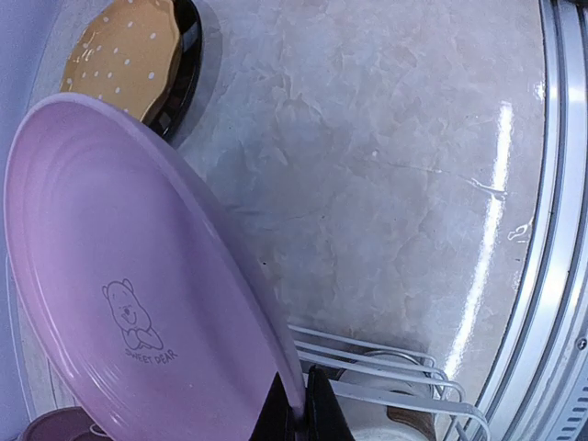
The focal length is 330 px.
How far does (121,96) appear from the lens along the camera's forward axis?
28.5 centimetres

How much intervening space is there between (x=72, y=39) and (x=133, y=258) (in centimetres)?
47.7

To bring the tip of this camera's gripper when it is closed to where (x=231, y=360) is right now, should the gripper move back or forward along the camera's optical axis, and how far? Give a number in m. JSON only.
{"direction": "forward", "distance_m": 0.019}

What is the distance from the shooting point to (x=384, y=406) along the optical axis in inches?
5.88

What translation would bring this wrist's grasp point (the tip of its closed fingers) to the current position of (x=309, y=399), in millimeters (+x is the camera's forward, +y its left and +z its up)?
(-20, -2, 5)

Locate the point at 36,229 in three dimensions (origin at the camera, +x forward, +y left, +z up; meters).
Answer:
(0.133, 0.136, -0.004)

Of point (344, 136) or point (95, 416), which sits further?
point (344, 136)

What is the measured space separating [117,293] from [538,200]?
0.916ft

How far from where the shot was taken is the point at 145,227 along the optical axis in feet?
0.36

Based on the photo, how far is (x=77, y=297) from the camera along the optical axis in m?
0.14

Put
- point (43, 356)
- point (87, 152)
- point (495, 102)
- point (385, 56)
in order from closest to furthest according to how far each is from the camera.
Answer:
point (87, 152) < point (495, 102) < point (385, 56) < point (43, 356)

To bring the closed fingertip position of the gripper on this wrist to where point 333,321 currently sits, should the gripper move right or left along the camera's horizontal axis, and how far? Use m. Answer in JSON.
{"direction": "right", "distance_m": 0.029}

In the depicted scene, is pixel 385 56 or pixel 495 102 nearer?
pixel 495 102

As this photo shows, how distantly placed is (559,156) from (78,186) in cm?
30.7

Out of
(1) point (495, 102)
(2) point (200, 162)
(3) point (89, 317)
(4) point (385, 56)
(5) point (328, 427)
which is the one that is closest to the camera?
(5) point (328, 427)

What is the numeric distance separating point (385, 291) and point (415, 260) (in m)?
0.03

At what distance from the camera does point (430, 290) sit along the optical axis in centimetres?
22.5

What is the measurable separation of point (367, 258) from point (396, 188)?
0.06m

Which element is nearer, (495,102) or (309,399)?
(309,399)

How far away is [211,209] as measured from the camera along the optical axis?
2.73 inches

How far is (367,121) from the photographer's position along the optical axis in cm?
23.8

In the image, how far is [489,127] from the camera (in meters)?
0.21

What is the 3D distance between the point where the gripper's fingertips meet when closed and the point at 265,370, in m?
0.01

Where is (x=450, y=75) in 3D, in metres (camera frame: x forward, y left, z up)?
(0.216, -0.121, 0.113)

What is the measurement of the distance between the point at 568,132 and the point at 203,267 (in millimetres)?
271

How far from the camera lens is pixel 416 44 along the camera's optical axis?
0.22 m

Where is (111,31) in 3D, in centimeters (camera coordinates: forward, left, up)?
(29.2, 21.4, 22.1)
